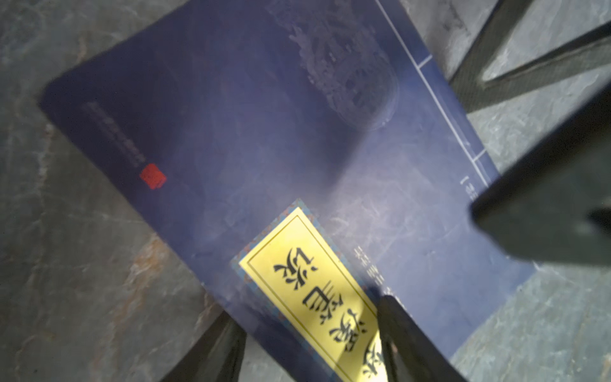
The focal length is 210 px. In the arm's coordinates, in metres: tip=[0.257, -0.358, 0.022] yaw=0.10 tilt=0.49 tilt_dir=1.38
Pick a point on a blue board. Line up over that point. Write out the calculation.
Blue board: at (257, 105)
Where the gripper would land: (307, 312)
Offset right in the image ~ -0.021 m
Offset up in the image ~ 0.081 m
Image right, in the arm's axes = (cos(yaw), sin(yaw)) = (cos(0.10), sin(0.10)) = (0.995, 0.100)
Image up, in the arm's axes = (-sin(yaw), cos(yaw)) = (-0.100, 0.995)
Move = offset right * image right + offset up * image up = -0.021 * (0.995, 0.100) + 0.081 * (-0.100, 0.995) = (-0.029, 0.078) m
Target = tip + move = (0.257, -0.358) + (-0.029, 0.078) = (0.228, -0.280) m
Length of the move = sqrt((-0.029)**2 + 0.078**2) = 0.083 m
Lined up already (within 0.02 m)? 0.083 >= 0.02, so no
